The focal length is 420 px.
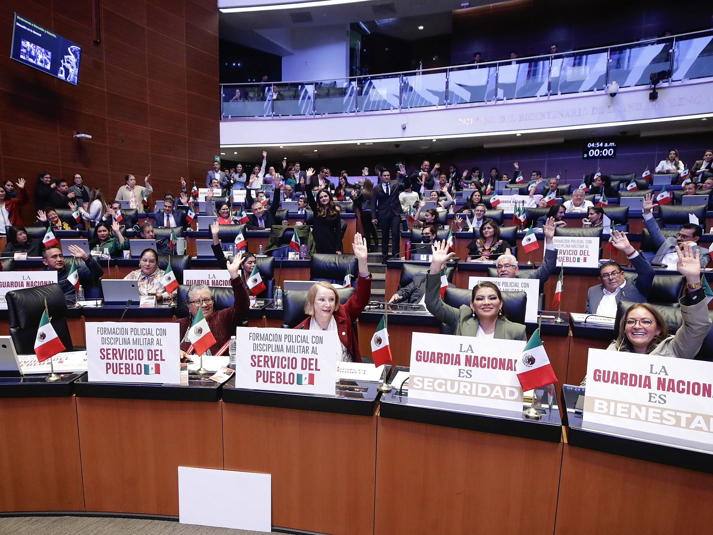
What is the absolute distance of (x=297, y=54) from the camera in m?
15.6

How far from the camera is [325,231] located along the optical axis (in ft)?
18.7

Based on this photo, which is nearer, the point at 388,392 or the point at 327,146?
the point at 388,392

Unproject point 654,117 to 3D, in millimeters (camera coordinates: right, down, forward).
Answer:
(7231, -3646, 10152)

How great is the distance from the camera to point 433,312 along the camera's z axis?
2.70m

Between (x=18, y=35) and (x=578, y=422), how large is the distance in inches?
408

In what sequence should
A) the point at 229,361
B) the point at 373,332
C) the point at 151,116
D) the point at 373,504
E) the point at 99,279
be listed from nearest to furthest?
the point at 373,504 < the point at 229,361 < the point at 373,332 < the point at 99,279 < the point at 151,116

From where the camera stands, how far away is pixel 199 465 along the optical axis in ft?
7.02

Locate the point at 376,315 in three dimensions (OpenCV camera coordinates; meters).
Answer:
(0.17, 0.41, 3.59)

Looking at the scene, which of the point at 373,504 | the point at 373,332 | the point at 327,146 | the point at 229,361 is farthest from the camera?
the point at 327,146

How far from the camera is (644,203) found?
4.45 meters

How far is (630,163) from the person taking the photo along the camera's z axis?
40.3ft

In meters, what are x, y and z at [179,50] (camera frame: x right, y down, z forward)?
(-4.73, -5.80, 11.34)

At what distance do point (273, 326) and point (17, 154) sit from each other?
7.49 m

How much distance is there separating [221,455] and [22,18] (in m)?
9.50

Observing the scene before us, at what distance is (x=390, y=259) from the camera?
5297 mm

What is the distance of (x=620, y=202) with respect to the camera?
7.27m

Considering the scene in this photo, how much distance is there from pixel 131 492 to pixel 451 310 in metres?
2.09

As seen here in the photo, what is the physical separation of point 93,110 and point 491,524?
10.9 m

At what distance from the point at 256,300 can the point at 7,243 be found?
467 centimetres

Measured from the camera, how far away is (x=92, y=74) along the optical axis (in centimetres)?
928

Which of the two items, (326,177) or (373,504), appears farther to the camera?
(326,177)

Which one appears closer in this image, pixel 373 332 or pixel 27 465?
pixel 27 465
